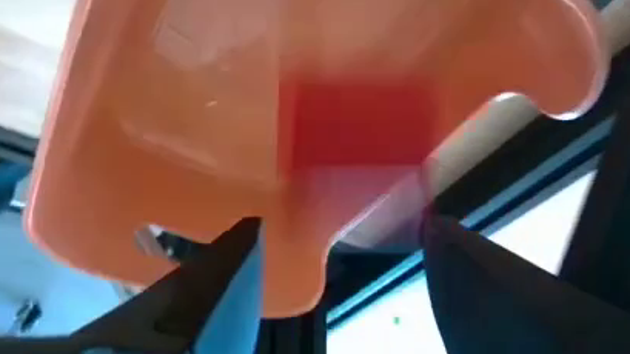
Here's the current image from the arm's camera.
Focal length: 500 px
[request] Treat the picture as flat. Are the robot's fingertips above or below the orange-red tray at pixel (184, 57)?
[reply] below
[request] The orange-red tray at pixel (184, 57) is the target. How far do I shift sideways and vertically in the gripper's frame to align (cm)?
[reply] left: 5 centimetres / up: 3 centimetres
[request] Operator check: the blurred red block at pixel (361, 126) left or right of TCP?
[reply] right
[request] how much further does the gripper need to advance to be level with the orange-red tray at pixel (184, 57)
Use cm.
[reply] 7 centimetres
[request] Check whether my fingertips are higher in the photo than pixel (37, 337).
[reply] yes
